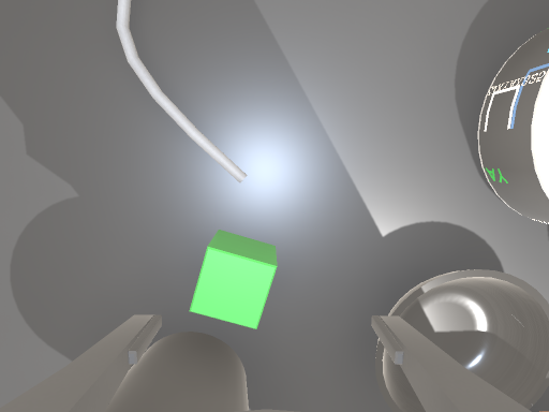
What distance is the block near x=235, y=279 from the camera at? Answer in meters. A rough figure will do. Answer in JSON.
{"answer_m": 0.11}
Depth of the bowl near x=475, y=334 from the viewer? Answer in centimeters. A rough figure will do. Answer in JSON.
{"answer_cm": 14}
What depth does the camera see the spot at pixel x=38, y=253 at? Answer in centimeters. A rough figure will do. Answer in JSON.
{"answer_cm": 13}
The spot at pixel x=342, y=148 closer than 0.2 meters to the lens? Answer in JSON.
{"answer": true}
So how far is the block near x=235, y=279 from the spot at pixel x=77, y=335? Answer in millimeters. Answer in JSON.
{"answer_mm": 91}
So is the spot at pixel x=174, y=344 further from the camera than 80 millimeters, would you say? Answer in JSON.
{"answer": true}
